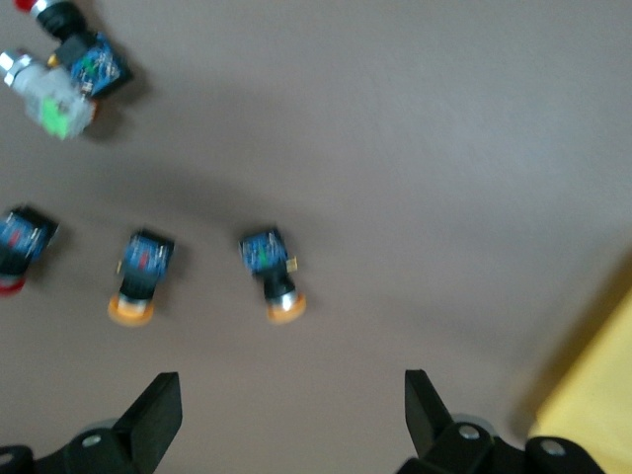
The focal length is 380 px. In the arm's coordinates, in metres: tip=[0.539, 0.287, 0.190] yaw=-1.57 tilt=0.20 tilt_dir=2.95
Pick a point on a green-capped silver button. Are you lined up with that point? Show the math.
Green-capped silver button: pixel (54, 104)
Going straight down, the gripper lands at: (312, 238)
Error right in the image ≈ -0.185 m
Error up in the image ≈ 0.116 m
Image right, in the arm's axes = (cos(yaw), sin(yaw)) = (cos(-1.57), sin(-1.57)) = (0.001, -1.000)
Image up, in the arm's axes = (-sin(yaw), cos(yaw)) = (1.000, 0.001)
Move = error right × image right + error up × image up = -0.185 × (0.001, -1.000) + 0.116 × (1.000, 0.001) = (0.116, 0.185) m
New position = tip + move = (0.539, 0.287) + (0.116, 0.185) = (0.655, 0.472) m
Length of the move = √(0.116² + 0.185²) = 0.218 m
Lined up (within 0.02 m)? 0.218 ≥ 0.02, so no
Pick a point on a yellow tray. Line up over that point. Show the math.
Yellow tray: pixel (602, 395)
Going straight down, the gripper lands at: (312, 238)
Error right in the image ≈ 0.304 m
Error up in the image ≈ -0.176 m
Image right, in the arm's axes = (cos(yaw), sin(yaw)) = (cos(-1.57), sin(-1.57)) = (0.001, -1.000)
Image up, in the arm's axes = (-sin(yaw), cos(yaw)) = (1.000, 0.001)
Move = error right × image right + error up × image up = 0.304 × (0.001, -1.000) + (-0.176) × (1.000, 0.001) = (-0.176, -0.304) m
New position = tip + move = (0.539, 0.287) + (-0.176, -0.304) = (0.363, -0.017) m
Length of the move = √((-0.176)² + (-0.304)²) = 0.351 m
Lined up to begin with (within 0.02 m)? 0.351 ≥ 0.02, so no
